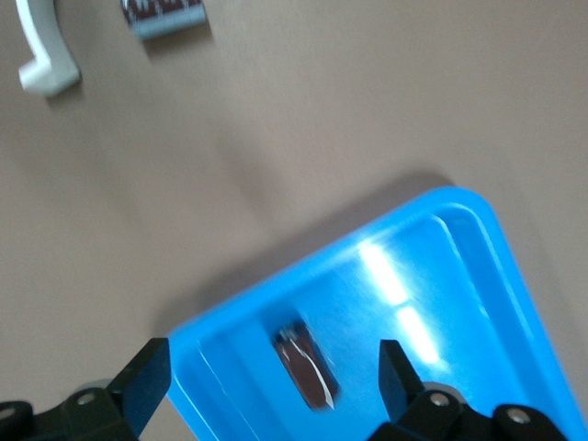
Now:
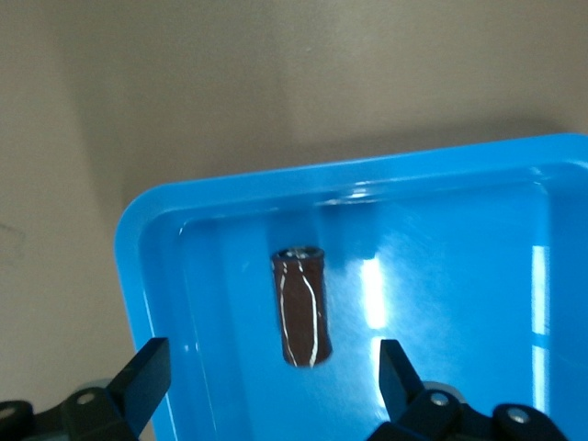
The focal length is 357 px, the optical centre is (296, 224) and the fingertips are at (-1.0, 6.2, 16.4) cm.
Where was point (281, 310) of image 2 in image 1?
[293, 377]
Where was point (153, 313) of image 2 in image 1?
[202, 411]
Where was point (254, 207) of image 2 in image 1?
[247, 314]
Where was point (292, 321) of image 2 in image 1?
[303, 381]
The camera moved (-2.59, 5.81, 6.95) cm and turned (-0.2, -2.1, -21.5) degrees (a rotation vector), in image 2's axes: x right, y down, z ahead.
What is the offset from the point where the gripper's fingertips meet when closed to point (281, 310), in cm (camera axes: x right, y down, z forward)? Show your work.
In image 1: (293, 377)
Lens distortion: small
Without the rotation = (293, 377) rotated by (0.2, 2.1, 21.5) degrees = (250, 366)
Disparity in y = 366 - 310 = 56 px
Pixels from centre = 366 - 224 = 142 px
Depth = (focal length * move down - pixels from centre * move ahead) / disparity = (357 * 5.81 - 142 * 6.95) / 56 = (2074.17 - 986.9) / 56 = 1087.27 / 56 = 19.4 cm
Right of the camera = (x - centre x) * depth / focal length = (281 - 296) * 19.4 / 357 = -0.8 cm
Down from the camera = (y - centre y) * depth / focal length = (310 - 224) * 19.4 / 357 = 4.7 cm
From the fingertips = (right, down, depth) - fingertips = (-0.8, 4.7, 19.4) - (-1.0, 6.2, 16.4) = (0.2, -1.5, 3.0) cm
Between the fingers? no
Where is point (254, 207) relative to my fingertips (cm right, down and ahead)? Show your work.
In image 1: (247, 314)
Lens distortion: small
Without the rotation = (247, 314) rotated by (0.2, 2.1, 21.5) degrees = (231, 291)
Disparity in y = 291 - 207 = 84 px
Pixels from centre = 291 - 224 = 67 px
Depth = (focal length * move down - pixels from centre * move ahead) / disparity = (357 * 5.81 - 67 * 6.95) / 84 = (2074.17 - 465.65) / 84 = 1608.52 / 84 = 19.1 cm
Right of the camera = (x - centre x) * depth / focal length = (254 - 296) * 19.1 / 357 = -2.2 cm
Down from the camera = (y - centre y) * depth / focal length = (207 - 224) * 19.1 / 357 = -0.9 cm
From the fingertips = (right, down, depth) - fingertips = (-2.2, -0.9, 19.1) - (-1.0, 6.2, 16.4) = (-1.2, -7.1, 2.7) cm
Between the fingers? no
